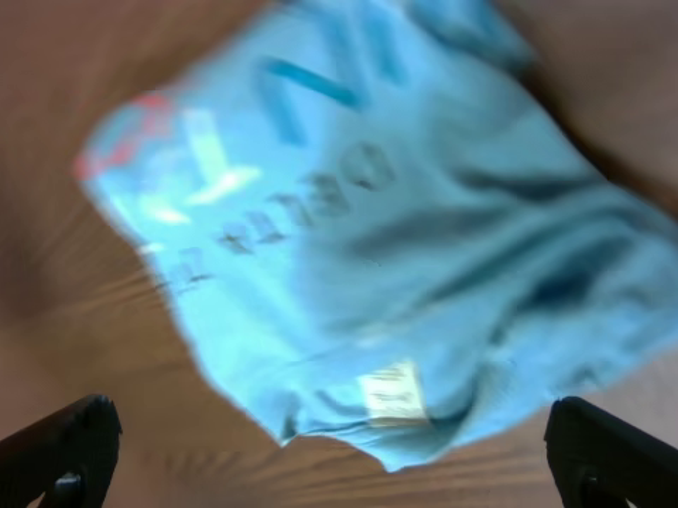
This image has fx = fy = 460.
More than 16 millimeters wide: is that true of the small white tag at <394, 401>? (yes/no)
yes
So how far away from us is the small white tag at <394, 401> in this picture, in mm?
210 millimeters
